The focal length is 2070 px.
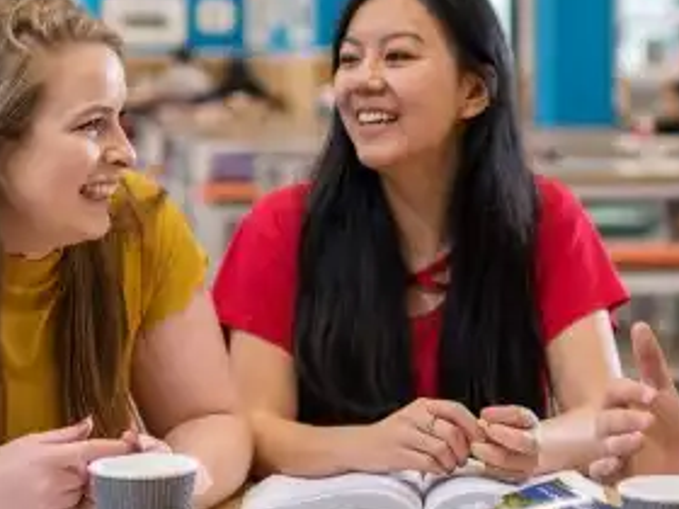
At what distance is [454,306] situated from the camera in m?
2.63

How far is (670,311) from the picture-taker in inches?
363

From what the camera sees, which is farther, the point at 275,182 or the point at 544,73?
the point at 544,73

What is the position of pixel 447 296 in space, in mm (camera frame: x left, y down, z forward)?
(-138, 54, 2645)

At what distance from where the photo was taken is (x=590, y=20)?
1671cm

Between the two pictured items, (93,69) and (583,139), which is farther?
(583,139)

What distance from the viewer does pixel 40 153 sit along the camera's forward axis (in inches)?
80.1

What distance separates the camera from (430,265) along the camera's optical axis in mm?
2674

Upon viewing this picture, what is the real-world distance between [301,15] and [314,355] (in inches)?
970

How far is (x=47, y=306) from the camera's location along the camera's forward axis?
2153 mm

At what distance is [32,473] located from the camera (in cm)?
178

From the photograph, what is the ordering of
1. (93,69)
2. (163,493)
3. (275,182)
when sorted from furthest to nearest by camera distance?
(275,182) → (93,69) → (163,493)

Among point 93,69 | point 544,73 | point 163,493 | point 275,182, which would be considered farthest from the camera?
point 544,73

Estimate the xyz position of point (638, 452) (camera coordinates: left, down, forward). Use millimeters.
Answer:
(-284, 187, 1958)

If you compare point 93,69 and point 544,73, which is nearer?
point 93,69

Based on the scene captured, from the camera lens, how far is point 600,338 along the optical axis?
2635 millimetres

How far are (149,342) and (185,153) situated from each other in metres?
9.64

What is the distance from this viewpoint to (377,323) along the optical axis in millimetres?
2602

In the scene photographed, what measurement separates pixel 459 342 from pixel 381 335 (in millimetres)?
100

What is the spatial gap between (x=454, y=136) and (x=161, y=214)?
1.81ft

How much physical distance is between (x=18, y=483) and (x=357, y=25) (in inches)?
41.5

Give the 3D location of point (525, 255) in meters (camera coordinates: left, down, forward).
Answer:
(-0.24, 0.00, 2.65)

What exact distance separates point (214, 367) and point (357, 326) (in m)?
0.37
